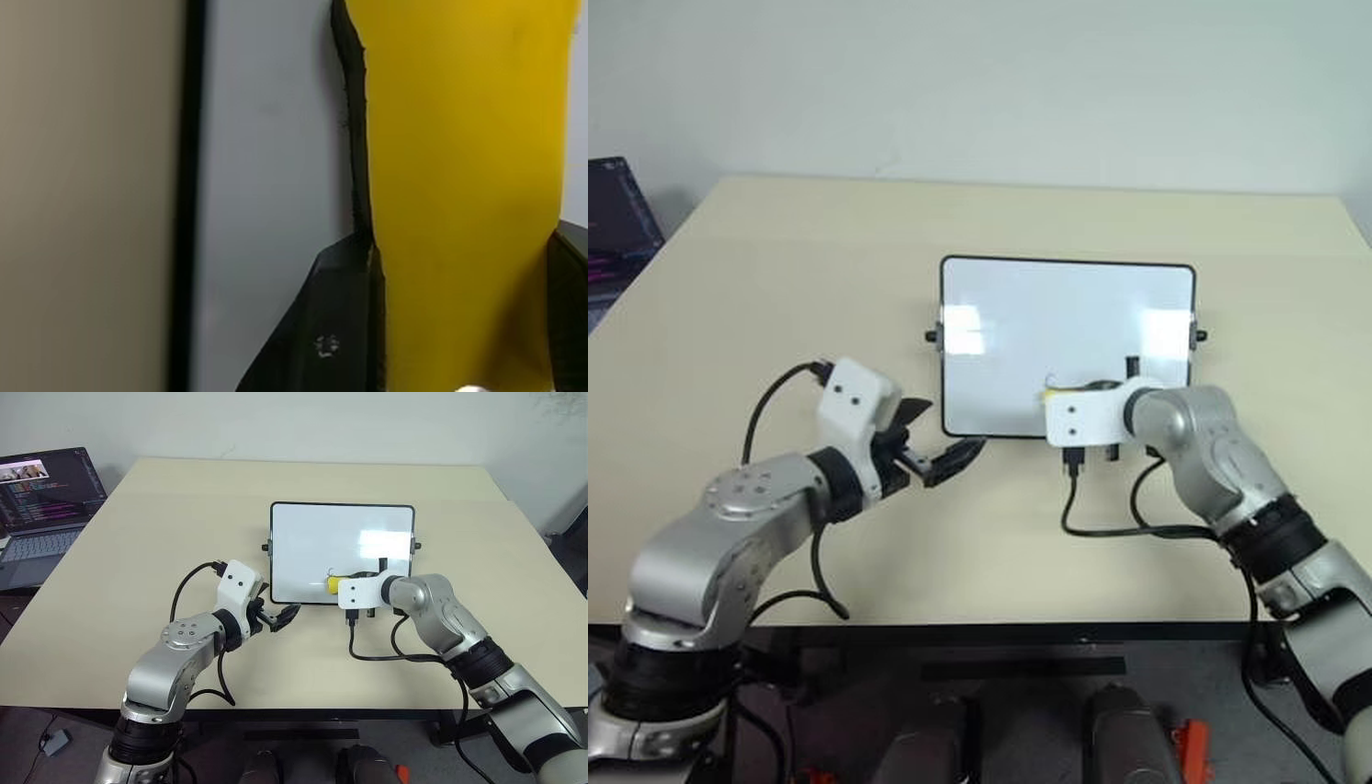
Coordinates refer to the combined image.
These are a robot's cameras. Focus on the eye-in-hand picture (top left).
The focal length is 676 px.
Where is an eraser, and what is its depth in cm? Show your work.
Pixel: (459, 140)
Edge pixels: (368, 159), (565, 159)
Apparent span = 565 - 368 = 197 px
True span ≈ 2.7 cm
Distance from the camera = focal length · true span / apparent span = 676 · 2.7 / 197 = 9.3 cm
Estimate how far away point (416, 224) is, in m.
0.089
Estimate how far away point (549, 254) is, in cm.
9.2
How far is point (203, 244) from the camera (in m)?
0.107
